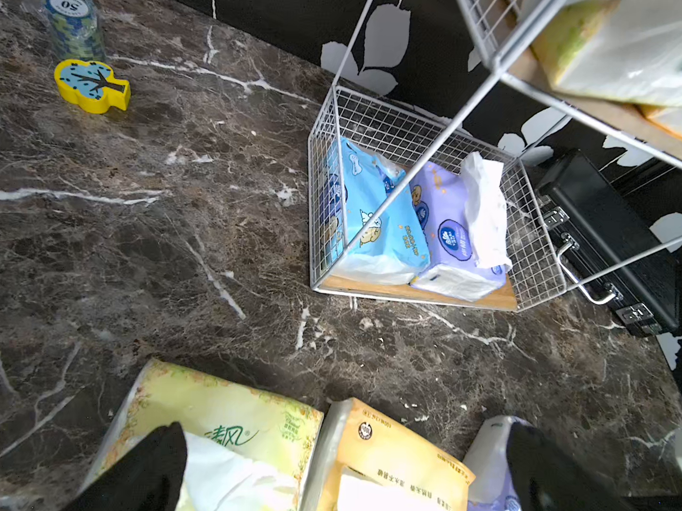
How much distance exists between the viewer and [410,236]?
0.33m

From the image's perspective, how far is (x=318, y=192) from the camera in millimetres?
355

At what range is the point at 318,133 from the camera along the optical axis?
1.283ft

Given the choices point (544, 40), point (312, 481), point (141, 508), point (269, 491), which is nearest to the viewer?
point (141, 508)

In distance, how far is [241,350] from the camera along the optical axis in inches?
10.85

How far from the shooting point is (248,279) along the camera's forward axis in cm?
30.5

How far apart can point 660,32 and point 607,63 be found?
0.62 inches

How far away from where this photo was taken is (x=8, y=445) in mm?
200

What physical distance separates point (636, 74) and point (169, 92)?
39.8cm

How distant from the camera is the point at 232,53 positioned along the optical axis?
1.407ft

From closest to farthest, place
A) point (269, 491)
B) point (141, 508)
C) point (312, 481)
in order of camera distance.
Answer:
point (141, 508), point (269, 491), point (312, 481)

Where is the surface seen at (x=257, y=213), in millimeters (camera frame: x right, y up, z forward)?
(-86, 41, 340)

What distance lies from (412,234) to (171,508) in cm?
28.6

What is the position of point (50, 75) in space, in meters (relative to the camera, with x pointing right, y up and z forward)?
(-0.272, 0.158, 0.313)

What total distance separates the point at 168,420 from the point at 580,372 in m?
0.52

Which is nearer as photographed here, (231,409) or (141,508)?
(141,508)

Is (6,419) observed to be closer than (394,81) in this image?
Yes

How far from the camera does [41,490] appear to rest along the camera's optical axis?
19.7cm

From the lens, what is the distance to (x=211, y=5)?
45.9cm

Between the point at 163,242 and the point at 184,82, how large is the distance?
19.6 cm

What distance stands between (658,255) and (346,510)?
721 mm

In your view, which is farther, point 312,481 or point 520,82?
point 312,481

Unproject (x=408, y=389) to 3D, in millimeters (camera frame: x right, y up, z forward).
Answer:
(69, -128, 323)
